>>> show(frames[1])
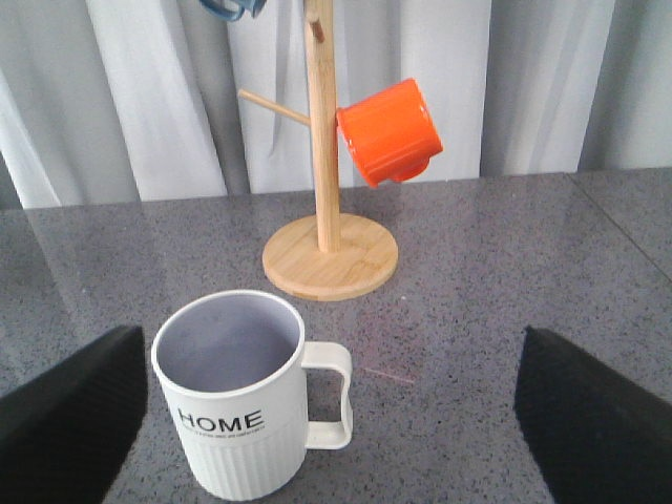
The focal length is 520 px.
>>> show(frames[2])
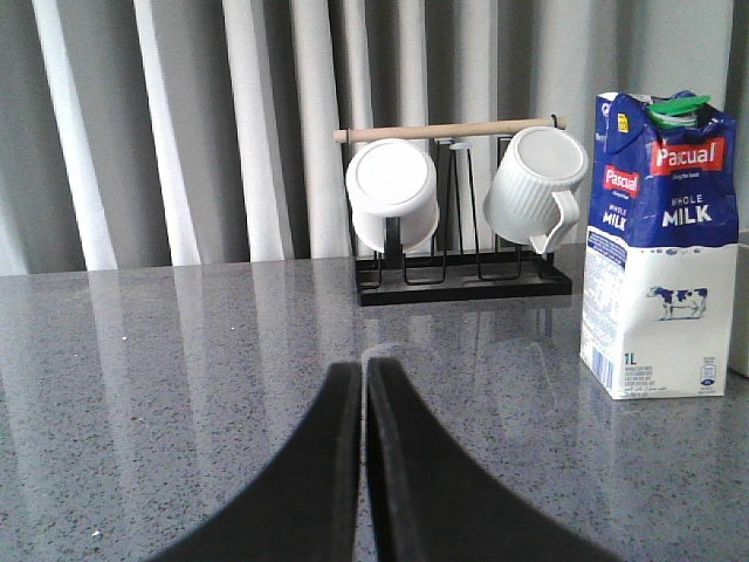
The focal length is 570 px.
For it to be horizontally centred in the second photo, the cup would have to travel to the left.
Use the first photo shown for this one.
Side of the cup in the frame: left.
